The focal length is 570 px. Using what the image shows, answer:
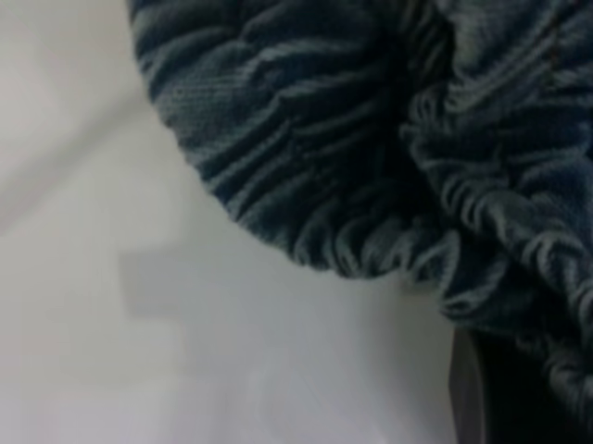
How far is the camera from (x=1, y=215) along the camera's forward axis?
22.5cm

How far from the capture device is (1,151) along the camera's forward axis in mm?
220

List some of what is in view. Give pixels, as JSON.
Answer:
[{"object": "waistband", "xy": [389, 212]}]
